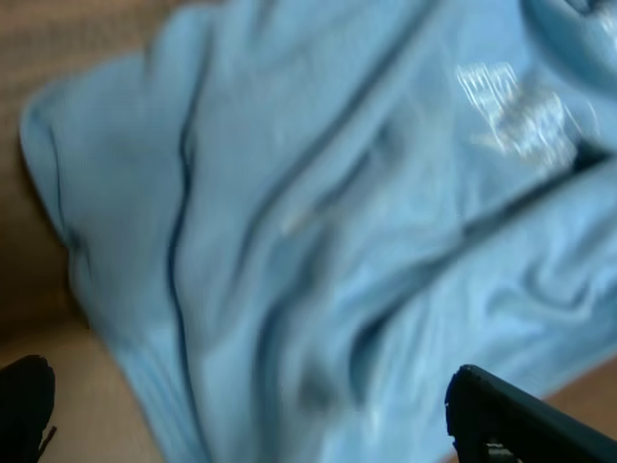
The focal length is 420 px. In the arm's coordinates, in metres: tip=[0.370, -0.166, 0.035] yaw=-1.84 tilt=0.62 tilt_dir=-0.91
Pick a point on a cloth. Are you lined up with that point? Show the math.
Cloth: at (350, 179)
Where the gripper would land if lowered straight down: (195, 339)
Gap right in the image ≈ 0.059 m
Gap up in the image ≈ 0.056 m
Image right, in the arm's axes = (cos(yaw), sin(yaw)) = (cos(-1.84), sin(-1.84)) = (-0.266, -0.964)
Image up, in the arm's axes = (-sin(yaw), cos(yaw)) = (0.964, -0.266)
Move = gap right · image right + gap up · image up = 0.059 · (-0.266, -0.964) + 0.056 · (0.964, -0.266) = (0.038, -0.072) m
Goal = tip + move = (0.370, -0.166) + (0.038, -0.072) = (0.408, -0.238) m
Distance to move = √(0.038² + (-0.072)²) = 0.081 m
Lined up (within 0.02 m)? 0.081 ≥ 0.02, so no
